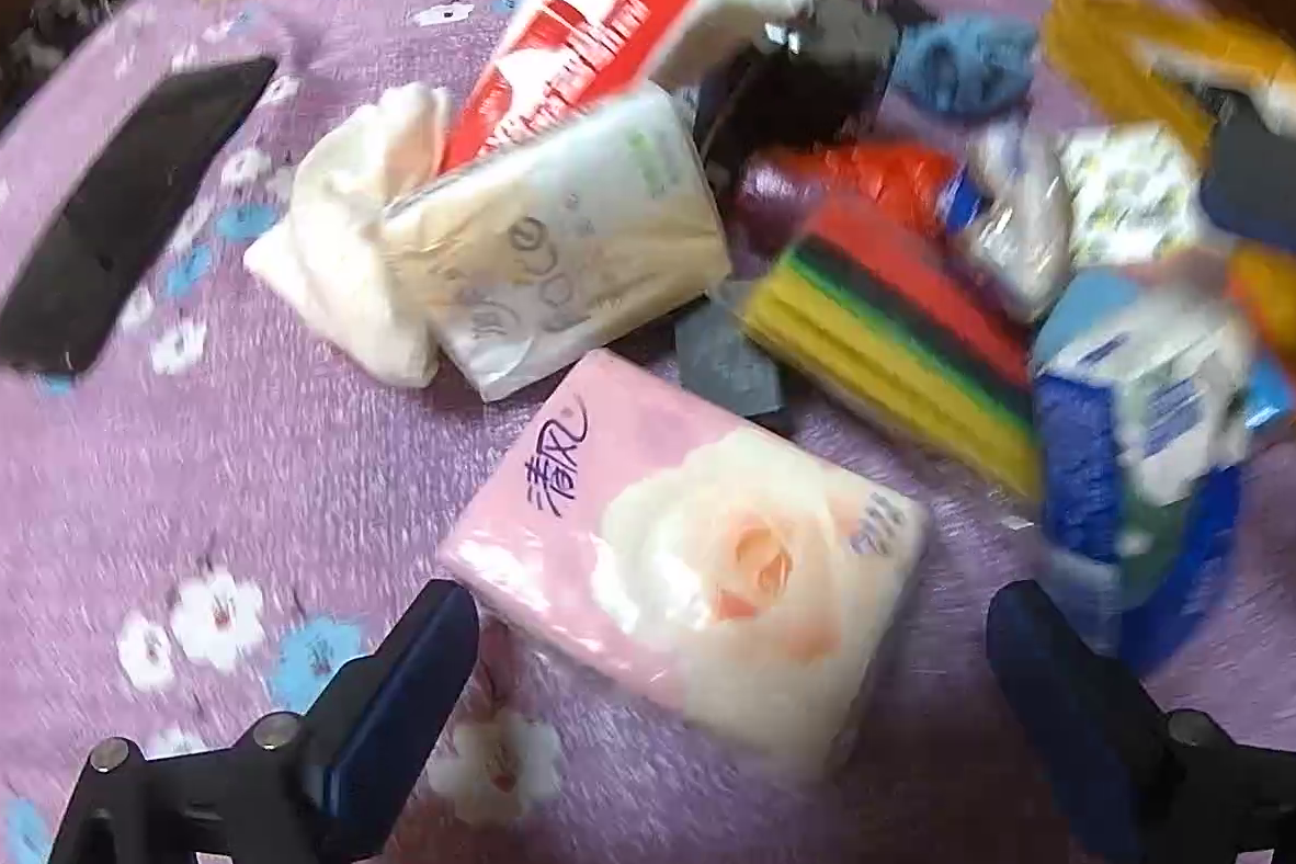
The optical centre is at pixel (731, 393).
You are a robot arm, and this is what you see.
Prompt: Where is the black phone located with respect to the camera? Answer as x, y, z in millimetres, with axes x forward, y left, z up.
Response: (184, 212, 104)

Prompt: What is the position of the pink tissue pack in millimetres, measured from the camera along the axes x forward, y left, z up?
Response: (108, 0, -29)

